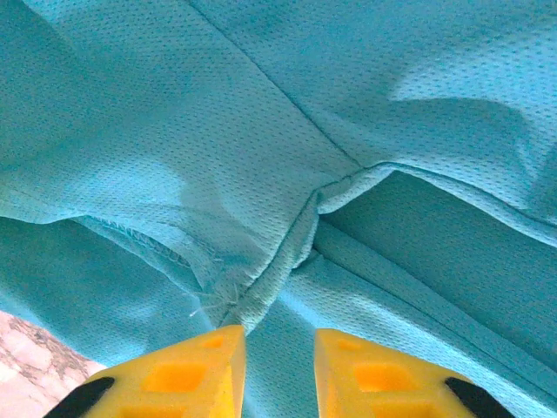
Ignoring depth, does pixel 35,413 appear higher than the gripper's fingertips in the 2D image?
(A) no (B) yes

A

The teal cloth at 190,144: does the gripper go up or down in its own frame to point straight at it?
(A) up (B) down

A

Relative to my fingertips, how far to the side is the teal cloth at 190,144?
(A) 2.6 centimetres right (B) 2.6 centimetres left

B

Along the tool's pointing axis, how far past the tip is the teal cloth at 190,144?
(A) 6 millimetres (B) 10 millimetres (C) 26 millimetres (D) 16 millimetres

C

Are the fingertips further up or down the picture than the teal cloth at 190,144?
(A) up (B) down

B

